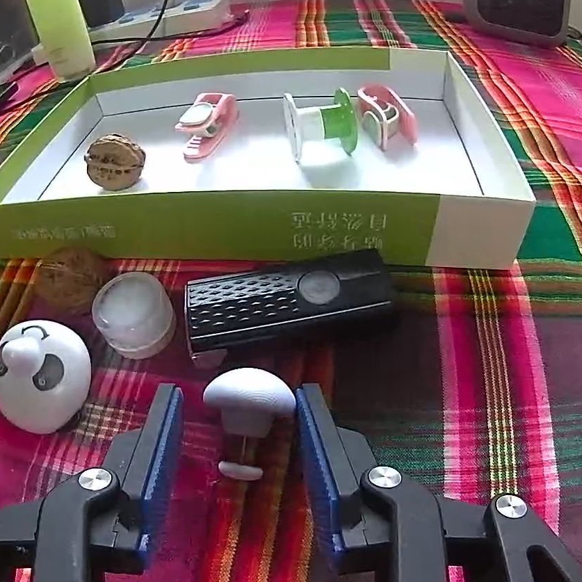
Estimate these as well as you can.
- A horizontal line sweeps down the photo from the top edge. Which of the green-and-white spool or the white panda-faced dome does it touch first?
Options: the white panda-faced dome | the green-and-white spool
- the green-and-white spool
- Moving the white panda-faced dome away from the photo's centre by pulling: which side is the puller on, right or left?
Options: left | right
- left
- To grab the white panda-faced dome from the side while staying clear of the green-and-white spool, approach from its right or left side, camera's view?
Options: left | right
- left
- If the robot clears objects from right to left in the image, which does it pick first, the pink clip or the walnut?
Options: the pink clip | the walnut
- the pink clip
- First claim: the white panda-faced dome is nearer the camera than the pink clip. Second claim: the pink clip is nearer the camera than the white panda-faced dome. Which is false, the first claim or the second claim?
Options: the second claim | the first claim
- the second claim
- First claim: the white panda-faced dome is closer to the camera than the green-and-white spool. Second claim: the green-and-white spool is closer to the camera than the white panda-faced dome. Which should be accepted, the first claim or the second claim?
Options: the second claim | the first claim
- the first claim
